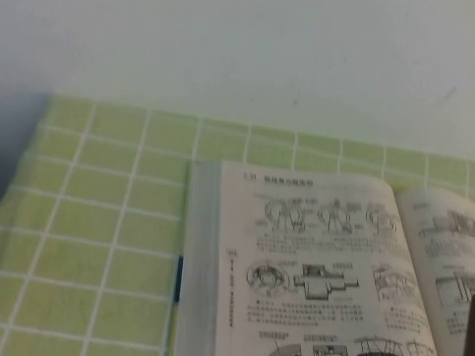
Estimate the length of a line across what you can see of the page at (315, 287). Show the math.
Real size: about 16.3 cm
Edge pixels: (219, 287), (417, 287)
Size in the image = 417 - 219 = 198 px
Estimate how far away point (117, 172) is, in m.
0.519
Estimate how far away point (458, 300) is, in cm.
49.3
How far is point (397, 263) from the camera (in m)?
0.496
